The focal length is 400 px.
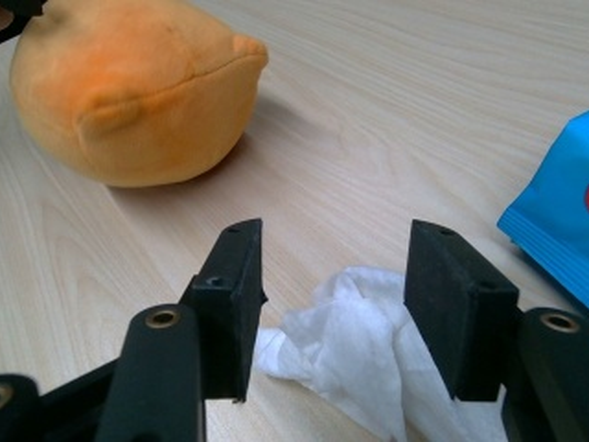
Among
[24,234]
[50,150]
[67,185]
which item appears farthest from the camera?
[67,185]

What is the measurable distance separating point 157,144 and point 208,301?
0.500ft

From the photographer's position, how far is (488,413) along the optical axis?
0.13 meters

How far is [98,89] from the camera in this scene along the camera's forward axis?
0.18 meters

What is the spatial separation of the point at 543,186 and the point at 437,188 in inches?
2.52

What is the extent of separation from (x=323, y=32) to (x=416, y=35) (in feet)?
0.27

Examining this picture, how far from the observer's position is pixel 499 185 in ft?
0.68

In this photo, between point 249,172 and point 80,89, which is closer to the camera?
point 80,89

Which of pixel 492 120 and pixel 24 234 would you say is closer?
pixel 492 120

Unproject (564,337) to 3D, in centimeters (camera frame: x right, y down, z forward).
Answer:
(4.2, 1.8, 6.2)

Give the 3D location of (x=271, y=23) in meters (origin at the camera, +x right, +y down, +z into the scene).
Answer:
(-0.022, -0.188, 0.379)

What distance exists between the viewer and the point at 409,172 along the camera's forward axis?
0.740 feet

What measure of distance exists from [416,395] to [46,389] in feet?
0.55

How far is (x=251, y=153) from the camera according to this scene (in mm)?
264

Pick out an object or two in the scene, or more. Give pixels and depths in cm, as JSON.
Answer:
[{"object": "crumpled white tissue", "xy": [348, 339], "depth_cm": 13.5}]

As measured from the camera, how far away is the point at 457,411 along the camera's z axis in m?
0.14

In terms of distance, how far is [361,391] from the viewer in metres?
0.13

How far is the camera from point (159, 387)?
51mm
